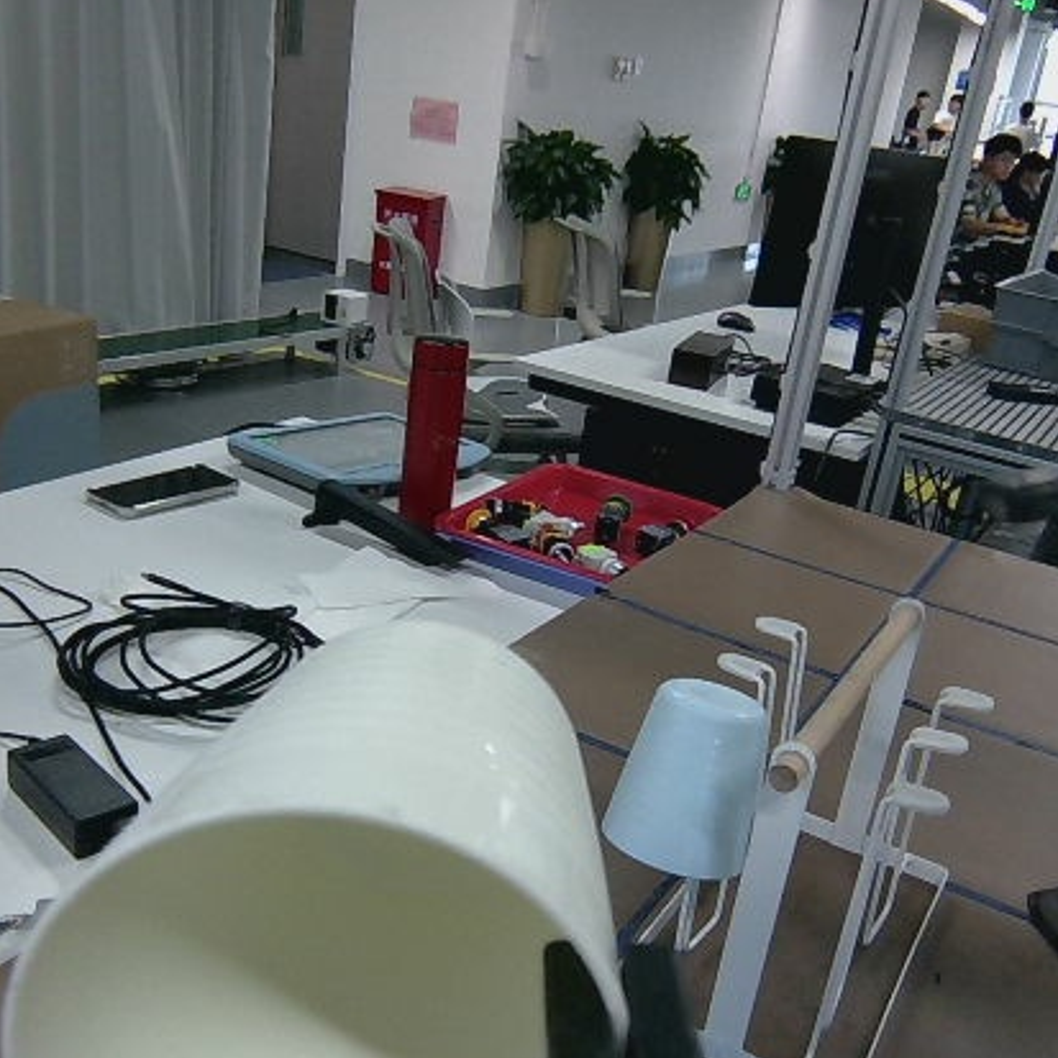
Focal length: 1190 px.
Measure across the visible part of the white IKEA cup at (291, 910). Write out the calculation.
Real size ≈ 7.9 cm
Endpoints: (18, 963), (599, 852)
Size in pixels = √((599 - 18)² + (963 - 852)²) = 592 px
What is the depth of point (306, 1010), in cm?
19.4
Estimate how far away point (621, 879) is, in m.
0.711
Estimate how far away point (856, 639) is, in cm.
108.7
